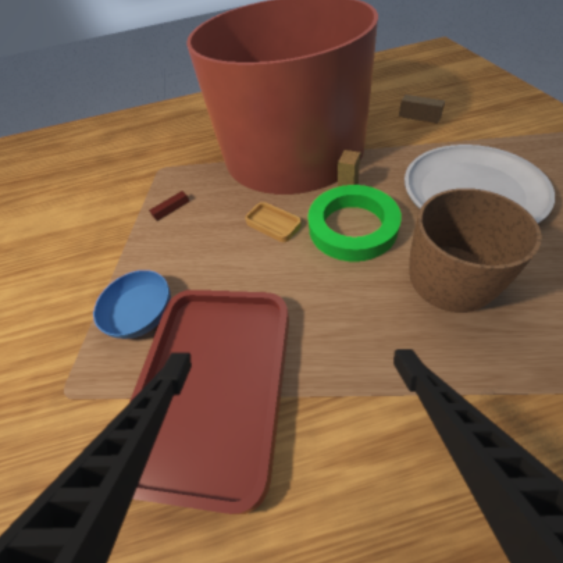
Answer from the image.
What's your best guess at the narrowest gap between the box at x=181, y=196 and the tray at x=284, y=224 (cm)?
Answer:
~11 cm.
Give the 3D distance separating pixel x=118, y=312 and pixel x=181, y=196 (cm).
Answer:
~19 cm.
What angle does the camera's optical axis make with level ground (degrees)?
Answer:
~55°.
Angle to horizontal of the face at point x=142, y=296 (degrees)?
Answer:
~0°.
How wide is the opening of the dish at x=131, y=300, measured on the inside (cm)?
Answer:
~8 cm.
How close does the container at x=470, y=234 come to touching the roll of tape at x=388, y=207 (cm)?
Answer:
~3 cm.
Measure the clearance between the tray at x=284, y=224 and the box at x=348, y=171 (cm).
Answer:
~8 cm.
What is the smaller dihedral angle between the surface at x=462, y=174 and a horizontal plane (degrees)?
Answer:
~0°.
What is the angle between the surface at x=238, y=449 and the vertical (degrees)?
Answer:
~90°.
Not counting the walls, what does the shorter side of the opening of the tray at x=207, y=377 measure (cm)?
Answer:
~12 cm.
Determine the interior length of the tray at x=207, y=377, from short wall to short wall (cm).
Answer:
~18 cm.
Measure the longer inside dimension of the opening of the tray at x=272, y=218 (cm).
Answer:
~7 cm.
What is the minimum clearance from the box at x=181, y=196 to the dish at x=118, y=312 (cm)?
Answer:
~11 cm.
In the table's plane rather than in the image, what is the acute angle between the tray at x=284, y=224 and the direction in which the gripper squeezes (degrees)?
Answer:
~38°.
